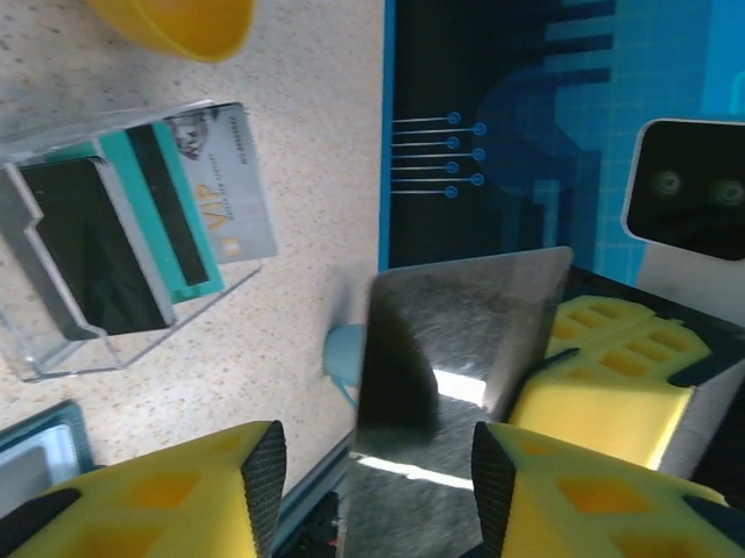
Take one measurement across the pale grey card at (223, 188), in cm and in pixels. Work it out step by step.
Actual size ≈ 8.7 cm
Endpoints: (203, 108), (241, 260)
Size in the image = √((241 − 203)² + (260 − 108)²) = 157 px
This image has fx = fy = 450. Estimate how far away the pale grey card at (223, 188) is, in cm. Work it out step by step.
Distance from the camera = focal length × actual size ÷ size in the image = 450 × 8.7 ÷ 157 = 24.9 cm
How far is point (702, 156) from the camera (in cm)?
14.0
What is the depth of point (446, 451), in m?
0.10
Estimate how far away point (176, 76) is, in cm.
29.1
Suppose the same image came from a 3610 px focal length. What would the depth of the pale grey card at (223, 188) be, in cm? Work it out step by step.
Distance from the camera = focal length × actual size ÷ size in the image = 3610 × 8.7 ÷ 157 = 200.0 cm
